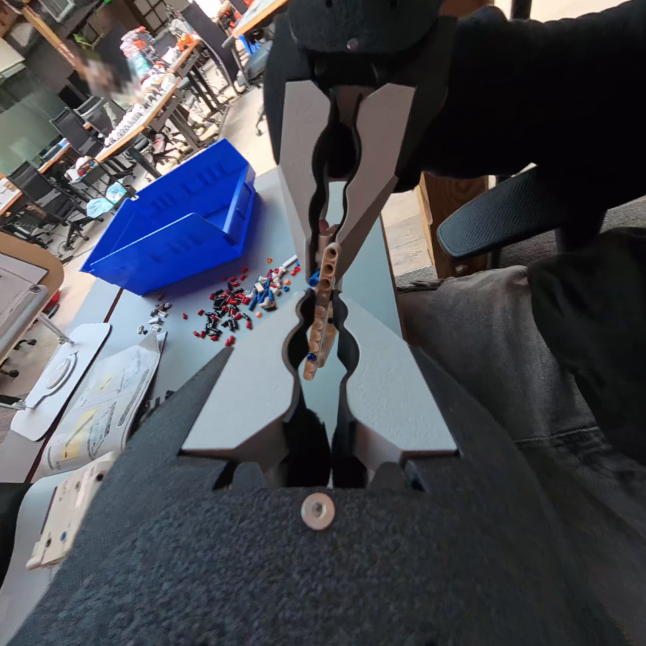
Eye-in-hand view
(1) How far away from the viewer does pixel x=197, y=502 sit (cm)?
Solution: 5.1 centimetres
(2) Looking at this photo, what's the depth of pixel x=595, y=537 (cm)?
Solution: 23.6 centimetres
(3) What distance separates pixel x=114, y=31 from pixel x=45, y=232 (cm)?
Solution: 340.5 centimetres
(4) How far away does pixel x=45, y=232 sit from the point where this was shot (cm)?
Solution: 469.6 centimetres
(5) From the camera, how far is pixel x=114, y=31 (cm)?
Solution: 425.9 centimetres
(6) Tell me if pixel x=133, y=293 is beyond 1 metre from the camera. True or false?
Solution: false
